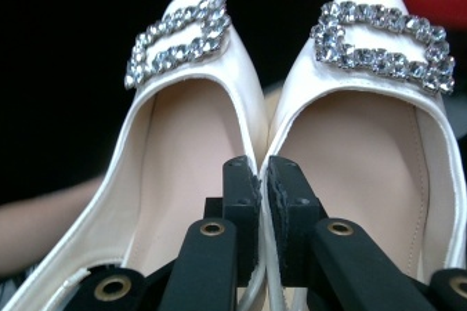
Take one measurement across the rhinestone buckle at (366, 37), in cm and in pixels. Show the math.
Actual size ≈ 6.1 cm
Endpoints: (317, 23), (453, 62)
Size in pixels = √((453 − 317)² + (62 − 23)²) = 141 px
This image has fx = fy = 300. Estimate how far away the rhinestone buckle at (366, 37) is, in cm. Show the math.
Distance = focal length × actual size / size in pixels = 300 × 6.1 / 141 = 13.0 cm
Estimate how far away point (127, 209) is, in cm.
17.5
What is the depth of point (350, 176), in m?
0.164
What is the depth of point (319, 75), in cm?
13.6
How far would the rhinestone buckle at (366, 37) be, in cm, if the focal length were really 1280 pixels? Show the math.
Distance = focal length × actual size / size in pixels = 1280 × 6.1 / 141 = 55.4 cm
